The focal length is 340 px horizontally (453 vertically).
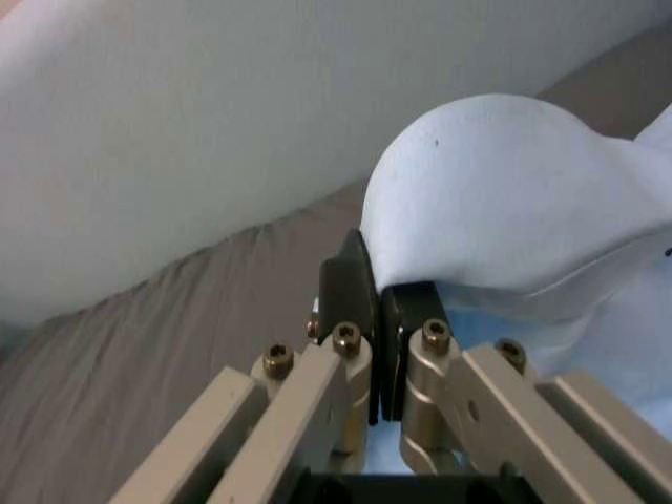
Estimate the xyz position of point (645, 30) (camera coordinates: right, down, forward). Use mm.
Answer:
(414, -222, 453)

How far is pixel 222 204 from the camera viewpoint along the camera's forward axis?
24.12 inches

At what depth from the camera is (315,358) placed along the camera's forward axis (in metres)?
0.084

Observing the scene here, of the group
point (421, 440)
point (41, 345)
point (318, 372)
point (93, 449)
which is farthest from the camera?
point (41, 345)

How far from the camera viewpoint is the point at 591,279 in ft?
0.396

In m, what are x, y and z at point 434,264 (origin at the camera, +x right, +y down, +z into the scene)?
(0.034, 0.002, 0.114)

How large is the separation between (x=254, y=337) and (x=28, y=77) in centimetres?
43.6

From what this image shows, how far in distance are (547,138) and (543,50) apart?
0.442 m

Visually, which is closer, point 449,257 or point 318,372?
point 318,372

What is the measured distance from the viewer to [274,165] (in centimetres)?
56.7

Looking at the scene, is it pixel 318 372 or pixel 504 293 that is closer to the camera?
pixel 318 372

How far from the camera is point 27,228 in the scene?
651 mm

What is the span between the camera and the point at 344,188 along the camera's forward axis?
566mm

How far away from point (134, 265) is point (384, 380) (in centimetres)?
73.0

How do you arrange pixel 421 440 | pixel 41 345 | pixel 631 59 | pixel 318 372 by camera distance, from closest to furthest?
pixel 318 372
pixel 421 440
pixel 631 59
pixel 41 345

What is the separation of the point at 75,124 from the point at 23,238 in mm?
277

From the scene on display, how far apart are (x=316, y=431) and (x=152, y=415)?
0.507 meters

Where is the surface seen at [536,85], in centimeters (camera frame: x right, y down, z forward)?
(29.3, -18.2, 49.0)

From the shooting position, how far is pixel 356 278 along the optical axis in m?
0.120

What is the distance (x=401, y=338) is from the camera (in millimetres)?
101

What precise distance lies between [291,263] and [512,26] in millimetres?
389

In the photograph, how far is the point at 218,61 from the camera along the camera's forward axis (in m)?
0.478

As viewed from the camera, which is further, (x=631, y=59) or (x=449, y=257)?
(x=631, y=59)
